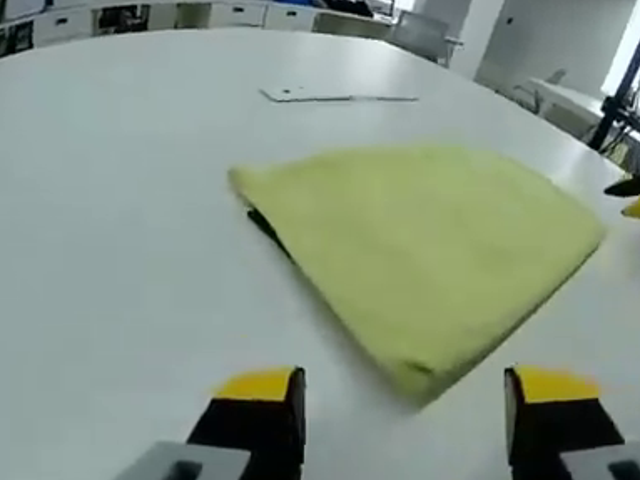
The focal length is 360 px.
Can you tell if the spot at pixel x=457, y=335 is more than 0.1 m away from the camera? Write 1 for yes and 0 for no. 1
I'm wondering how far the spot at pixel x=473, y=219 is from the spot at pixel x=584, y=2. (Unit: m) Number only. 5.262
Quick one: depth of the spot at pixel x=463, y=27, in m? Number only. 3.461
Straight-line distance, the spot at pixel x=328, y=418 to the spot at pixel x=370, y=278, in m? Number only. 0.092
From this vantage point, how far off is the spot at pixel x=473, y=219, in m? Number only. 0.285
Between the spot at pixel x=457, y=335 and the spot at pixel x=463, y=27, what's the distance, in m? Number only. 4.491
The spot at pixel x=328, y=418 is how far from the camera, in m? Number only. 0.142
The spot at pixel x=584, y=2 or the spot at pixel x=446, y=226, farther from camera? spot at pixel x=584, y=2
